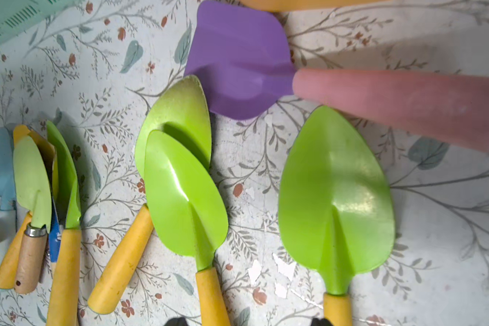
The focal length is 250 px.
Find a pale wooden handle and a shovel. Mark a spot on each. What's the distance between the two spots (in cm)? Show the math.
Pale wooden handle: pixel (33, 247), depth ~ 29.2 cm
Shovel: pixel (335, 203), depth ~ 16.4 cm
Gap across the image ~ 32.0 cm
Depth gap = 29.2 - 16.4 = 12.8 cm
Total distance = sqrt(gap across the image**2 + depth gap**2) = sqrt(32.0**2 + 12.8**2) = 34.5 cm
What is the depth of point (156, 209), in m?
0.216
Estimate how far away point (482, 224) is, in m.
0.136
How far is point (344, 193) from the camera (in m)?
0.159
